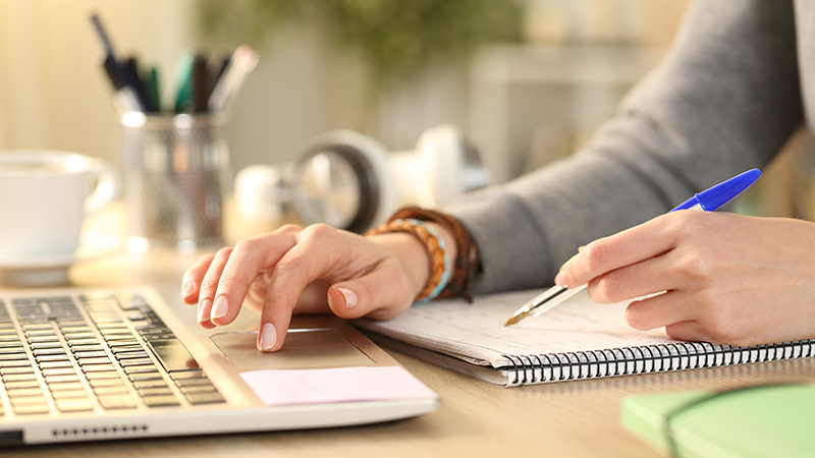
Question: Please verify whether the lens is less than 1 meter from the notebook page at pixel (518, 339). Yes or no?
Answer: yes

Question: depth from camera for the pink sticky note
Answer in m. Use a full sentence.
Answer: The pink sticky note lies at roughly 0.484 meters from the camera.

Question: What's the depth to the blue pen at pixel (691, 204)? Answer in m. Use a full sentence.
Answer: From the viewpoint of this photo, the blue pen at pixel (691, 204) is 0.567 meters away.

Question: Q: distance between the blue pen at pixel (691, 204) and the pink sticky note at pixel (334, 385)? Answer in m. Use a full sentence.
Answer: From the blue pen at pixel (691, 204) to the pink sticky note at pixel (334, 385) it is 0.200 meters.

Question: Which one's further back, the spot at (653, 254) or the spot at (560, 231)? Use a full sentence.
Answer: When the spot at (653, 254) and the spot at (560, 231) are compared by camera distance, the farther is the spot at (560, 231).

